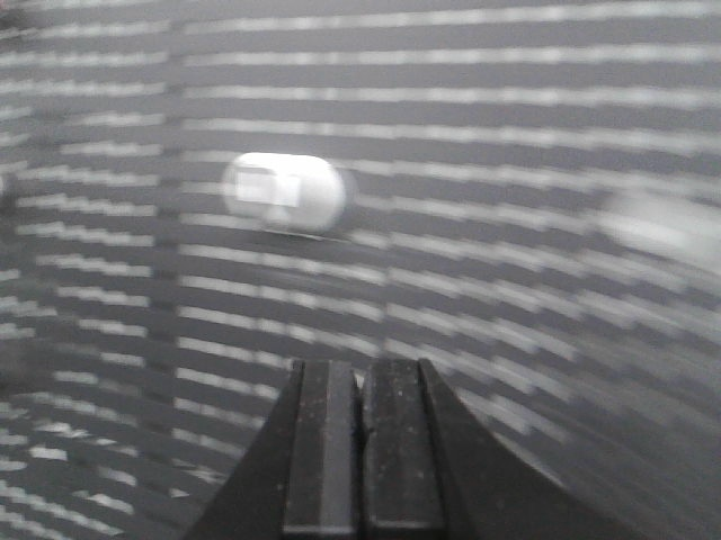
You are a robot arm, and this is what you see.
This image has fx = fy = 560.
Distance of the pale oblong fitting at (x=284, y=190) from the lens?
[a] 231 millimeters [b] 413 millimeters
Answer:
[a] 231 millimeters
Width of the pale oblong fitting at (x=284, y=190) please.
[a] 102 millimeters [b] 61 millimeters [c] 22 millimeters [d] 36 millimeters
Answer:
[d] 36 millimeters
